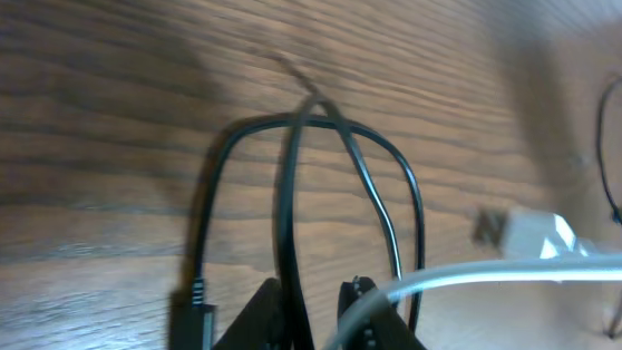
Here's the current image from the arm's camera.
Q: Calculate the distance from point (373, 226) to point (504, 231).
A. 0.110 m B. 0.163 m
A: B.
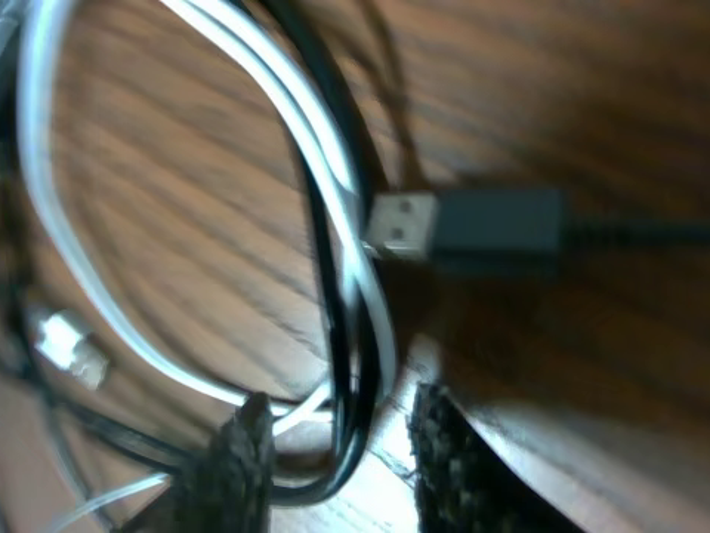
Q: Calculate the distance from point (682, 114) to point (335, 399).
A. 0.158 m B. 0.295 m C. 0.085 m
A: C.
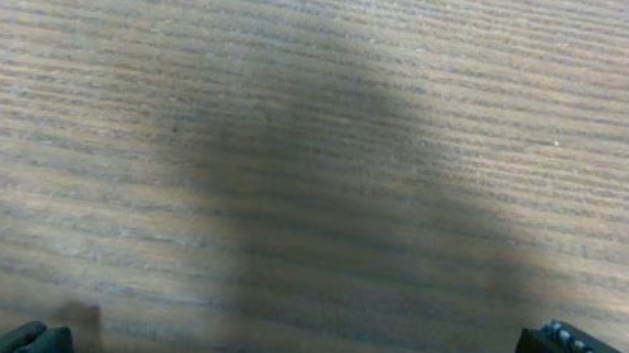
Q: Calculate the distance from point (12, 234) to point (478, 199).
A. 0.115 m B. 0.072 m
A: A.
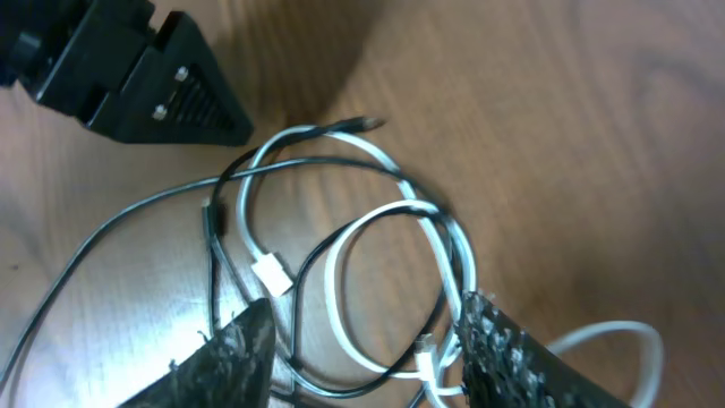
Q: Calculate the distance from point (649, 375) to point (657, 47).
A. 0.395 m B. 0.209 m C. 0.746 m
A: B.
